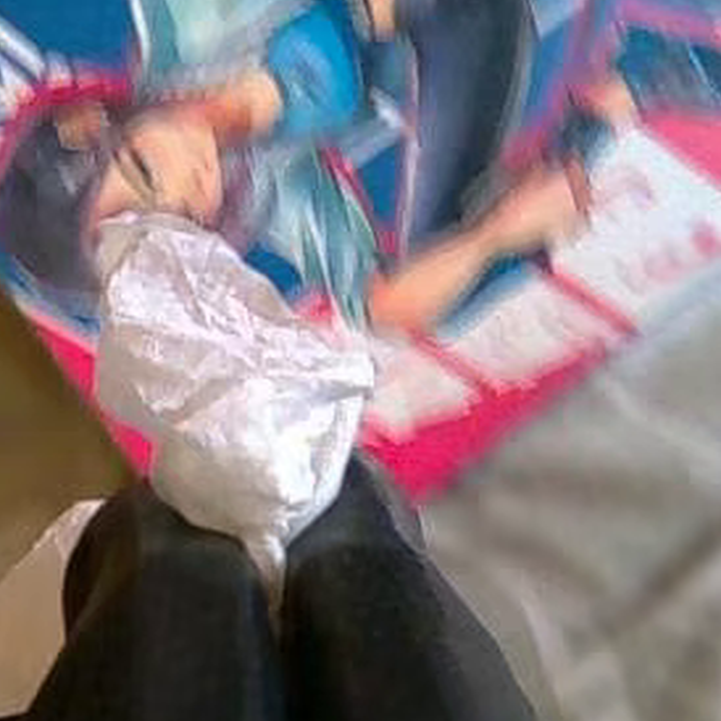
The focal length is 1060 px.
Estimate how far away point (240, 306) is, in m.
0.09
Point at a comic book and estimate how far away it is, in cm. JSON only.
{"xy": [485, 72], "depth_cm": 23.0}
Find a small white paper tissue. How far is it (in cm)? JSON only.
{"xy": [246, 396], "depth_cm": 7.9}
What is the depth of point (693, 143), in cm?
24.0
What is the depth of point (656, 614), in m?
0.25
